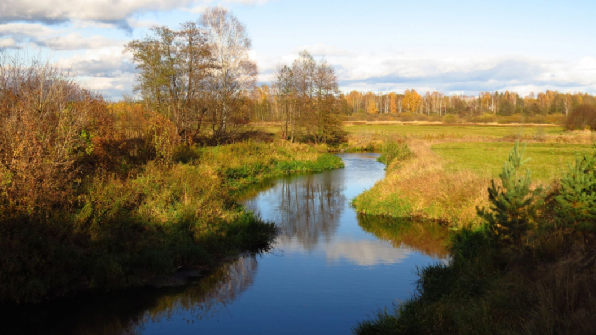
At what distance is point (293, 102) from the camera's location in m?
44.8

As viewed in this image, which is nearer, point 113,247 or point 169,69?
point 113,247

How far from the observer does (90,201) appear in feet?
40.2

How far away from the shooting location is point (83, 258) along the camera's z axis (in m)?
10.6

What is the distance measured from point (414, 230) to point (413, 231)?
0.24 ft

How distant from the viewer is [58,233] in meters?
10.7

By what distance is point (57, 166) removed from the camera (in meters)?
12.0

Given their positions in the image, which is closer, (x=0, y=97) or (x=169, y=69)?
(x=0, y=97)

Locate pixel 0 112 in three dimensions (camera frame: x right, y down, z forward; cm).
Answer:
(-787, -146, 1179)

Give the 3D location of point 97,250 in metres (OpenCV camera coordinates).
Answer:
(-4.98, 2.07, 11.08)

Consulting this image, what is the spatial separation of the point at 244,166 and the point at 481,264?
19826 mm

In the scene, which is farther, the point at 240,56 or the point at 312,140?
the point at 312,140

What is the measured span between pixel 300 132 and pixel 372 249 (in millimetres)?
32469

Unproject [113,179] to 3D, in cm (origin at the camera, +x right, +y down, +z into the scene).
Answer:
(-592, 37, 1426)

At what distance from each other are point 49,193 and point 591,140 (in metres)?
47.8

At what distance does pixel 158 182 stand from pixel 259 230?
3763mm

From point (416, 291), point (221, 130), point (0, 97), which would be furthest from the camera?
point (221, 130)

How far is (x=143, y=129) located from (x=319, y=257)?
9.90 metres

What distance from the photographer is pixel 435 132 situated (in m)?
60.0

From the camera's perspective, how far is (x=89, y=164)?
585 inches

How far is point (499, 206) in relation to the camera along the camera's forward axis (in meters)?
9.53

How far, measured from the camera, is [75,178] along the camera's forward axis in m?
13.1

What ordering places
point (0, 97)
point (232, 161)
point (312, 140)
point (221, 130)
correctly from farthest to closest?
point (312, 140) > point (221, 130) > point (232, 161) > point (0, 97)
